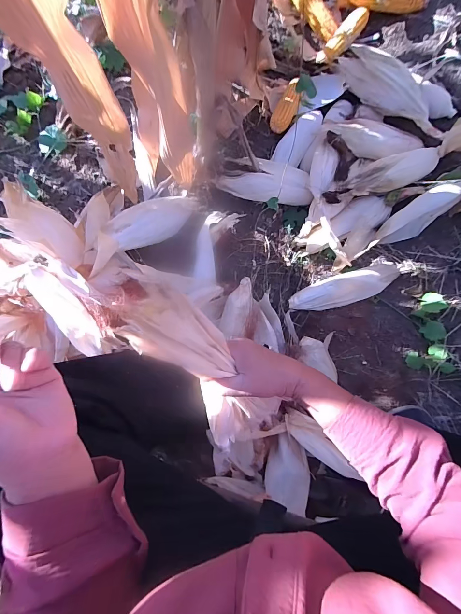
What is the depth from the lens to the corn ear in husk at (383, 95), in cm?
66.4
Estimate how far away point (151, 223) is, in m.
0.62
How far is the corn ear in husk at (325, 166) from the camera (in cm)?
68.5
